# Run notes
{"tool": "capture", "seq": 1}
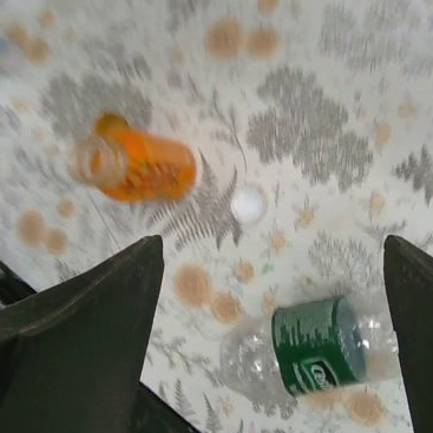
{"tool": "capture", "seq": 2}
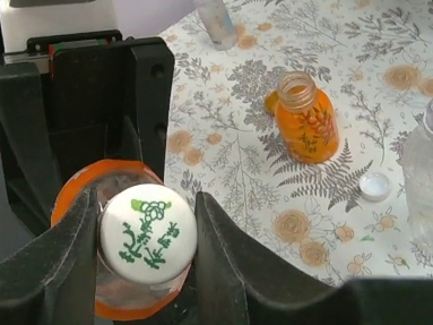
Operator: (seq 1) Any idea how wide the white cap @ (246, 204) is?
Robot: around 1.3 inches
